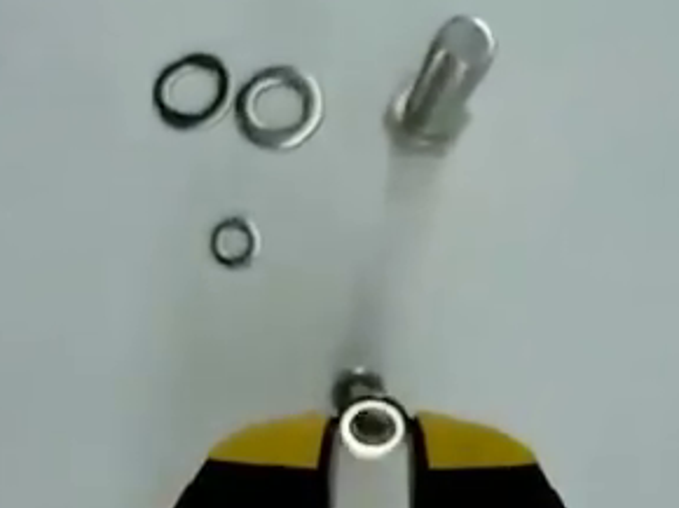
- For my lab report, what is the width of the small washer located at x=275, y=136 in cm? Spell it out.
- Three centimetres.
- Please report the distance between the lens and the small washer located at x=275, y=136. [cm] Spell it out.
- Nineteen centimetres.
